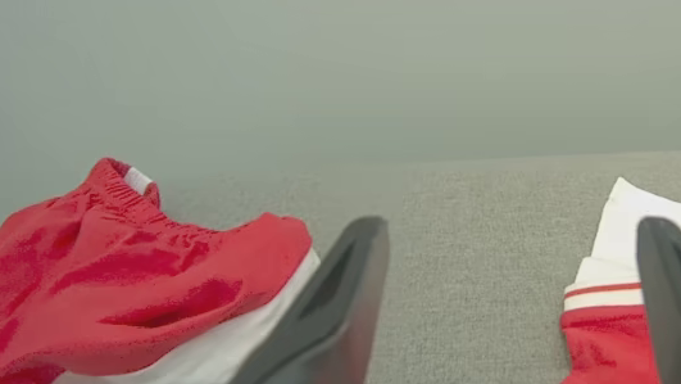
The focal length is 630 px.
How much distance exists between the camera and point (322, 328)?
81 mm

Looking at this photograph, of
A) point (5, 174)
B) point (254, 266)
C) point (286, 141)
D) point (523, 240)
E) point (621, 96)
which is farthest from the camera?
point (5, 174)

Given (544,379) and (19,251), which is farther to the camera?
(19,251)

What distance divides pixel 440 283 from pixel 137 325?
0.469 ft

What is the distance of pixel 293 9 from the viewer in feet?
2.406

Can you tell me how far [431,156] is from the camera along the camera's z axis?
2.579ft

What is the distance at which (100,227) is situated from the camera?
0.365m

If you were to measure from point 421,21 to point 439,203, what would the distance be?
0.369m

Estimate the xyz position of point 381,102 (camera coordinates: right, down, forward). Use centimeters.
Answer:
(5.1, -10.9, 76.8)

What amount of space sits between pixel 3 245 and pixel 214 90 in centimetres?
45.6

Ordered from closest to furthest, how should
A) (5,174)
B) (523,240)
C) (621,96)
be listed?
(523,240) → (621,96) → (5,174)

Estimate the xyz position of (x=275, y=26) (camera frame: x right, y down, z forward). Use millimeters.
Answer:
(-71, -189, 747)

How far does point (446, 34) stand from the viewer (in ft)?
2.347

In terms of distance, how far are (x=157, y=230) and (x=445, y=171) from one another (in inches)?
7.67

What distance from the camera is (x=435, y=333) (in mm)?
293

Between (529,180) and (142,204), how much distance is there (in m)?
0.246

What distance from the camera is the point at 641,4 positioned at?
25.95 inches

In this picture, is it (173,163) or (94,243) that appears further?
(173,163)

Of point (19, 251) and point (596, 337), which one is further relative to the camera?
point (19, 251)

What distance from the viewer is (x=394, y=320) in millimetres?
307

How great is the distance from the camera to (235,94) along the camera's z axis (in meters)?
0.793

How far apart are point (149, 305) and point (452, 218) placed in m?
0.189

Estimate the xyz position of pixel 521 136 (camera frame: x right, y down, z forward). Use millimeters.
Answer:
(225, -70, 758)
